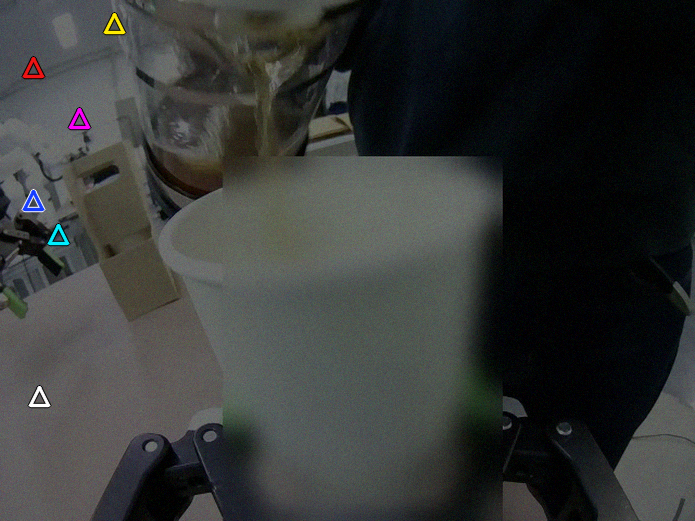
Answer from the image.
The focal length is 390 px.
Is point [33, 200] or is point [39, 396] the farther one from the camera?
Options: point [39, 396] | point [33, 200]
point [33, 200]
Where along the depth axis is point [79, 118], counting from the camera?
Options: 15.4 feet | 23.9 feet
15.4 feet
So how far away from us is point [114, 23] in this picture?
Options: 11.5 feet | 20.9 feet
11.5 feet
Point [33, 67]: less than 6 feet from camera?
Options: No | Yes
No
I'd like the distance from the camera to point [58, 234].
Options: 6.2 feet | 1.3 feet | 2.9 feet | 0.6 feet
6.2 feet
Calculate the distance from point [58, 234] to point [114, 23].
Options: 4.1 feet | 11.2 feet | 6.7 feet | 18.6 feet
11.2 feet
